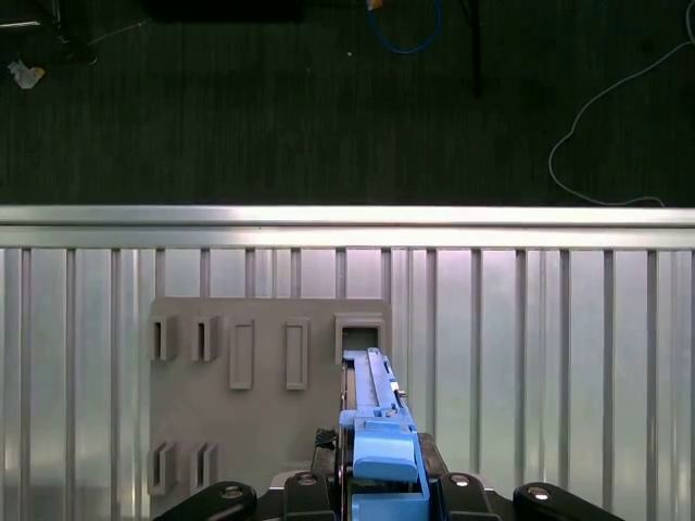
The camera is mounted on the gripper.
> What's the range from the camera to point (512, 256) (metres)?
0.382 metres
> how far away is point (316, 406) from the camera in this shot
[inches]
14.5 inches
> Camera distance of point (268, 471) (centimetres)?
36.8 centimetres
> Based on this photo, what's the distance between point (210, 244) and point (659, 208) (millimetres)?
402 millimetres
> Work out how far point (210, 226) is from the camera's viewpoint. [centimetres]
37.6 centimetres
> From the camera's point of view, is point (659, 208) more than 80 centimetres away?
No
